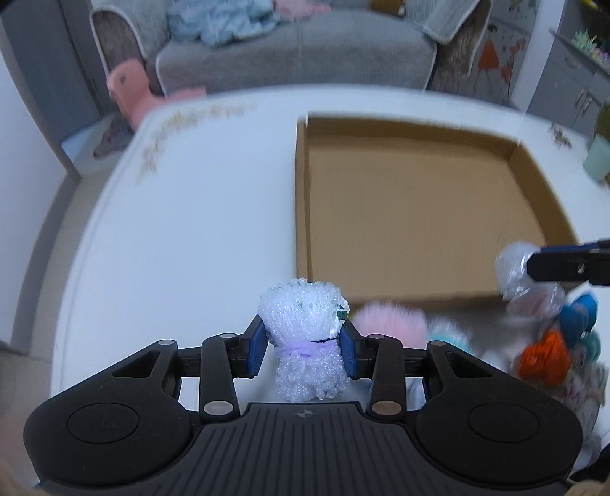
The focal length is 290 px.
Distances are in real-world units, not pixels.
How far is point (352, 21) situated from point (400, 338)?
4.312ft

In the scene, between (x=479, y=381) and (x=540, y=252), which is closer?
(x=479, y=381)

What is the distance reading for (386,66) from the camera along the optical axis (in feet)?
3.035

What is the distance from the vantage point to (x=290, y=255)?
0.896 ft

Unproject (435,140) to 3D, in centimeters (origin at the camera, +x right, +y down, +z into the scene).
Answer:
(17.6, -15.9, 32.9)

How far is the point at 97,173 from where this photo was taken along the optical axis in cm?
109.0

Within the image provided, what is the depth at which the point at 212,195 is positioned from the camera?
31.5 cm

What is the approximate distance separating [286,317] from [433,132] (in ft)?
1.064

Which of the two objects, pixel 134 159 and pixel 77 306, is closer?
pixel 77 306

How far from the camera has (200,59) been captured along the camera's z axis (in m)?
0.832

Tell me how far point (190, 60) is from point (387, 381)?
3.888 ft

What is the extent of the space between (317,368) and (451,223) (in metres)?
0.241

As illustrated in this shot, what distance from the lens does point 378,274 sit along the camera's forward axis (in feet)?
0.839

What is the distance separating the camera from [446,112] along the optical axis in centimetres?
40.7

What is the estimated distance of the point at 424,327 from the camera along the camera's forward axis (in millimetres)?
190

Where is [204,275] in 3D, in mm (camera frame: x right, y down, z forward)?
(-97, 16, 265)

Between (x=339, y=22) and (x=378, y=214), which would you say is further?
(x=339, y=22)
